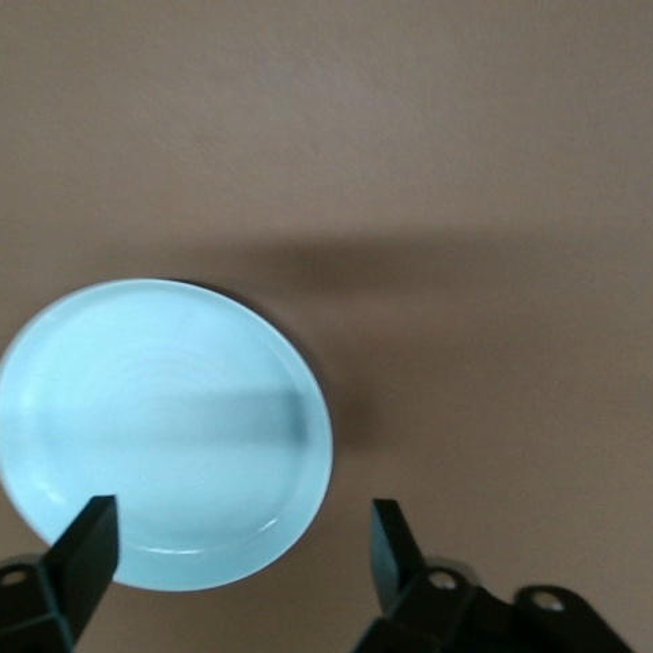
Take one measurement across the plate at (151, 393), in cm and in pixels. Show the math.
Actual size: about 19.2 cm
Edge pixels: (8, 347), (313, 517)
Size in pixels = sqrt((313 - 8)^2 + (517 - 347)^2) = 349 px
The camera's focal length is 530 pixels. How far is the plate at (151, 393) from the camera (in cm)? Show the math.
Depth = focal length * actual size / size in pixels = 530 * 19.2 / 349 = 29.2 cm
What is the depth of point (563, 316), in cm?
26.9
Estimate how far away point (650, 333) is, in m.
0.269
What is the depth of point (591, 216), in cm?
25.5
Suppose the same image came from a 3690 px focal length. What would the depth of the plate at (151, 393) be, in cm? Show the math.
Depth = focal length * actual size / size in pixels = 3690 * 19.2 / 349 = 203.0 cm
